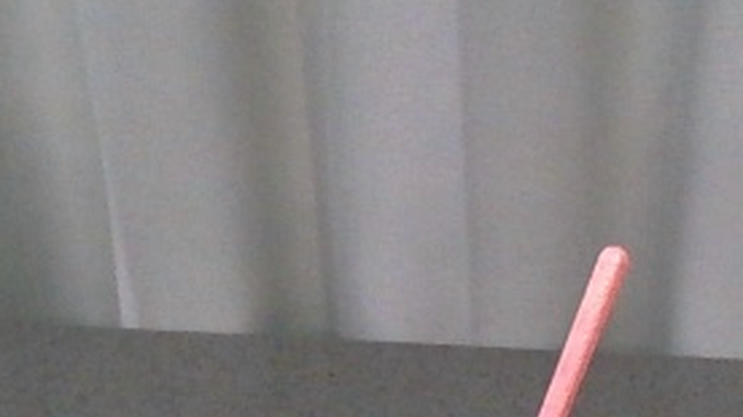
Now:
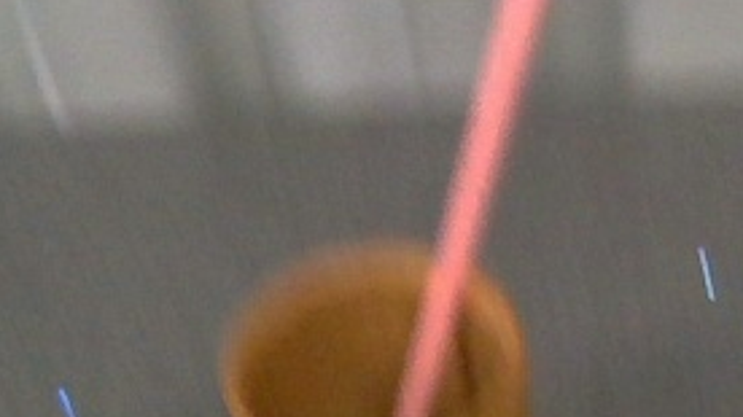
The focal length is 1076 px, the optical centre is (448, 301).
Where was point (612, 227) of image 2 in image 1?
out of view
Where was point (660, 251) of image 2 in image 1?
out of view
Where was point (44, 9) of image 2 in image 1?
[132, 216]
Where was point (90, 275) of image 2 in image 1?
out of view
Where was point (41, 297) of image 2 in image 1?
out of view
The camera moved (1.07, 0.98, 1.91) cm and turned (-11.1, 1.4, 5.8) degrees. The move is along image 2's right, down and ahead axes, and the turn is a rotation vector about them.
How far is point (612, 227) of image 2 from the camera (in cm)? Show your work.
Match in image 1: out of view, so can't triangulate
Depth by eye ≈ 56.8 cm
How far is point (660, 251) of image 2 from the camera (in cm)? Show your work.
Match in image 1: out of view, so can't triangulate
Depth by eye ≈ 55.1 cm
